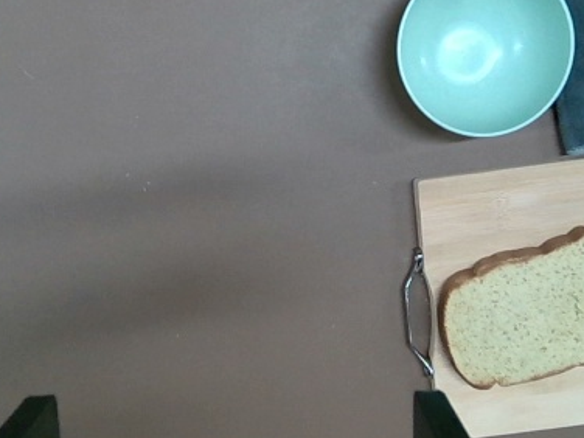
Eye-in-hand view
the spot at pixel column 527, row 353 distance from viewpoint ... 0.509 m
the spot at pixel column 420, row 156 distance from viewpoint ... 0.508 m
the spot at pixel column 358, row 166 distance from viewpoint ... 0.508 m
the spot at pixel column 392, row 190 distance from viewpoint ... 0.513 m
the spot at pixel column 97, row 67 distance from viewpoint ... 0.485 m
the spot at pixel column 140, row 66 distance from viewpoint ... 0.486 m
